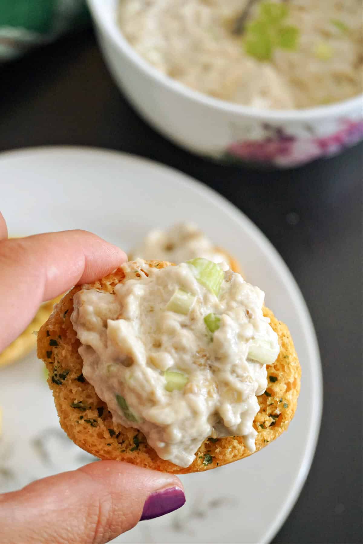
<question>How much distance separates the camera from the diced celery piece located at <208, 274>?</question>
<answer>About 7.0 in</answer>
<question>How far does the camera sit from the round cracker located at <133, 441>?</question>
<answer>About 7.1 in</answer>
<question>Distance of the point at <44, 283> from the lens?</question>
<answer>About 7.2 in</answer>
